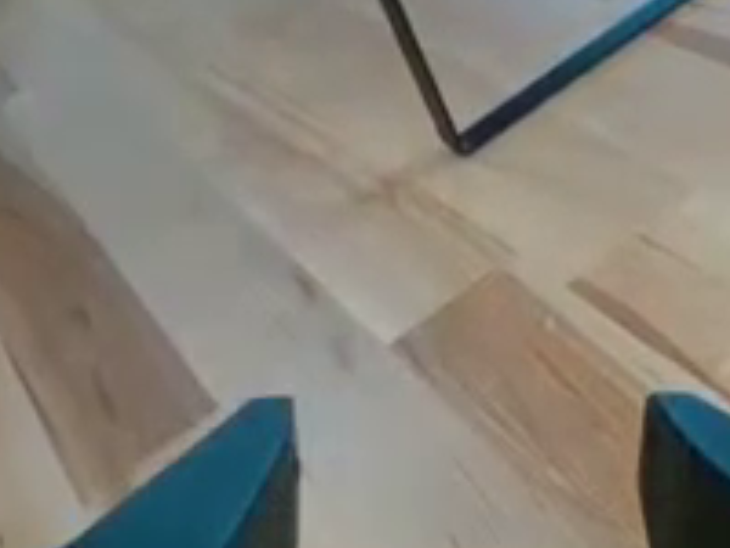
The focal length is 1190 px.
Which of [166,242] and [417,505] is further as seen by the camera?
[166,242]

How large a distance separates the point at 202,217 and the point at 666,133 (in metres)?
0.156

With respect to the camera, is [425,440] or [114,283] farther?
[114,283]

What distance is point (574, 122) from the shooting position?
36.4 cm

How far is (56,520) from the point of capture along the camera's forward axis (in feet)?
1.028

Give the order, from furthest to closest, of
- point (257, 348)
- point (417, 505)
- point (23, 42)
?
point (23, 42)
point (257, 348)
point (417, 505)

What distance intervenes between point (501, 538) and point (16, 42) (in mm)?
438

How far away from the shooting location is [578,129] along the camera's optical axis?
360 mm

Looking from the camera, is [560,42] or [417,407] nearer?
[417,407]

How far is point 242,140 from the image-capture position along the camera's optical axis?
432 mm

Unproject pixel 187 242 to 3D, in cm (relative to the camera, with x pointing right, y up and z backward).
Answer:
(-5.8, 1.0, -39.3)

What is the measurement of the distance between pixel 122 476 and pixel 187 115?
187 mm

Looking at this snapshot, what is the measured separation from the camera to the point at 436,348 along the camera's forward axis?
1.016 ft

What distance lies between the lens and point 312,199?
1.262 ft

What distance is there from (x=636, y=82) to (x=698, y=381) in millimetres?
130

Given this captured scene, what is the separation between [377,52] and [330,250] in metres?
0.116

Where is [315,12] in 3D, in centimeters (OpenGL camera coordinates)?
(-2.0, 11.0, -49.5)

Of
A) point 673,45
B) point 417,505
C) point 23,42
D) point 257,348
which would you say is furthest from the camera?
point 23,42

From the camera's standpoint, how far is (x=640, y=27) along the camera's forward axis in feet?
1.269

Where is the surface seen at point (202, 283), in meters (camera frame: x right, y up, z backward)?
(-0.051, -0.003, -0.373)

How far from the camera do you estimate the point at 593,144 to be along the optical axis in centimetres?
35.2

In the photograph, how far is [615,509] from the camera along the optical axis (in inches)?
9.92

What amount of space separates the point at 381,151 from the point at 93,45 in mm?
224
